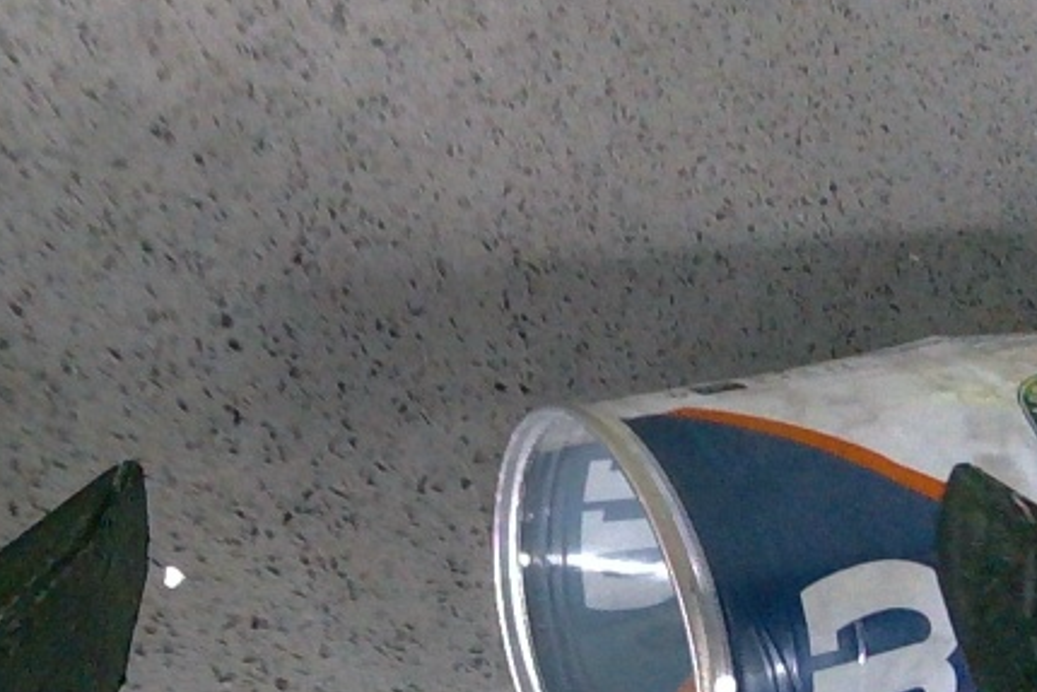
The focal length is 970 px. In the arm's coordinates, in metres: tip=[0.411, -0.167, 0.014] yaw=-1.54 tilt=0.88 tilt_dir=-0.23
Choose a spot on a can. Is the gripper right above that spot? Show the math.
Can: at (727, 628)
Going straight down, the gripper lands at: (326, 556)
Error right in the picture ≈ 0.043 m
Error up in the picture ≈ -0.011 m
Picture right, in the arm's axes = (cos(yaw), sin(yaw)) = (cos(-1.54), sin(-1.54)) = (0.031, -1.000)
Picture up, in the arm's axes = (-sin(yaw), cos(yaw)) = (1.000, 0.031)
Move = error right * picture right + error up * picture up = 0.043 * (0.031, -1.000) + (-0.011) * (1.000, 0.031) = (-0.010, -0.043) m
Goal = tip + move = (0.411, -0.167) + (-0.010, -0.043) = (0.401, -0.210) m
Length of the move = sqrt((-0.010)^2 + (-0.043)^2) = 0.044 m
Lined up (within 0.02 m)? 0.044 >= 0.02, so no
